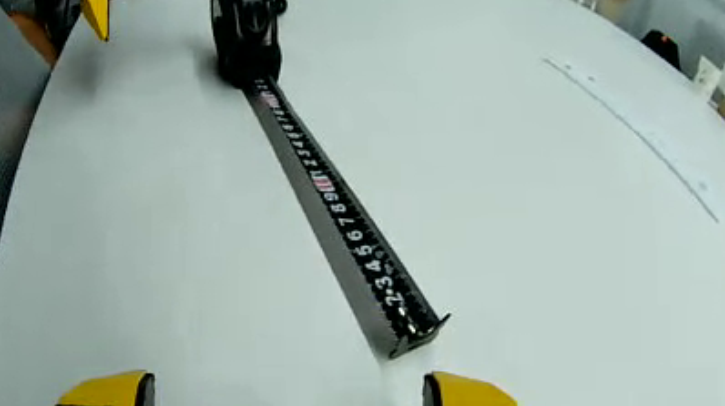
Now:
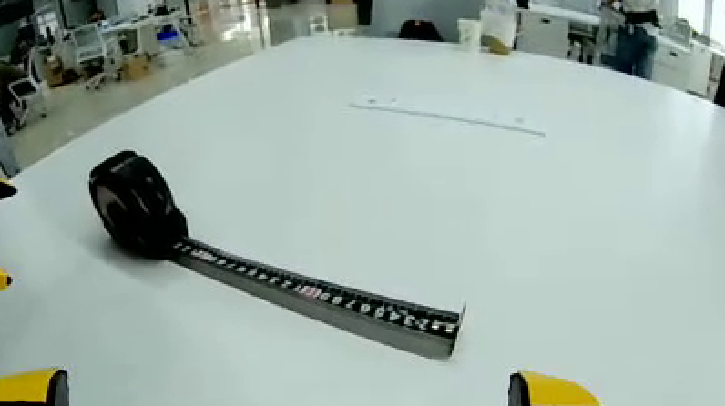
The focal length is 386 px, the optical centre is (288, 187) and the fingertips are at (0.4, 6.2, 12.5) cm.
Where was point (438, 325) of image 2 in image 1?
[405, 313]
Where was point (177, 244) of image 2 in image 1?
[258, 80]
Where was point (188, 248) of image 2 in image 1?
[264, 87]
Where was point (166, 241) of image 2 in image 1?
[251, 73]
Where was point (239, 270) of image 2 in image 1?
[286, 127]
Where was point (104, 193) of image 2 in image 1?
[216, 3]
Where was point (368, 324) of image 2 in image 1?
[341, 254]
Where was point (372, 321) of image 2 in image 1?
[347, 253]
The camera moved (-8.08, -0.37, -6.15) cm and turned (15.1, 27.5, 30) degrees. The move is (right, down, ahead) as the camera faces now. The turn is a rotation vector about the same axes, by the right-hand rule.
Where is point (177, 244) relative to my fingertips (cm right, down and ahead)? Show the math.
In image 1: (258, 80)
Lens distortion: small
Corrected for the turn = (258, 80) rotated by (-15.1, -27.5, -30) degrees = (26, 259)
Shift in x = 26 - 177 = -151 px
Pixels from centre = 26 - 288 = -262 px
Depth = (focal length * move right - pixels from centre * move ahead) / shift = (386 * (-8.08) - (-262) * (-6.15)) / (-151) = (-3118.88 - 1611.3) / (-151) = -4730.18 / (-151) = 31.3 cm
Right of the camera ~ -9.4 cm
Down from the camera ~ 4.8 cm
From the fingertips = (right, down, depth) - fingertips = (-9.4, 4.8, 31.3) - (0.4, 6.2, 12.5) = (-9.8, -1.4, 18.8) cm
Between the fingers? no
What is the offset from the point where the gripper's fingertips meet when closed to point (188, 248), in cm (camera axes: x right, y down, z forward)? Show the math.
In image 1: (264, 87)
Lens distortion: small
Corrected for the turn = (264, 87) rotated by (-15.1, -27.5, -30) degrees = (38, 263)
Shift in x = 38 - 188 = -150 px
Pixels from centre = 38 - 288 = -250 px
Depth = (focal length * move right - pixels from centre * move ahead) / shift = (386 * (-8.08) - (-250) * (-6.15)) / (-150) = (-3118.88 - 1537.5) / (-150) = -4656.38 / (-150) = 31.0 cm
Right of the camera ~ -8.4 cm
Down from the camera ~ 5.1 cm
From the fingertips = (right, down, depth) - fingertips = (-8.4, 5.1, 31.0) - (0.4, 6.2, 12.5) = (-8.8, -1.1, 18.5) cm
Between the fingers? no
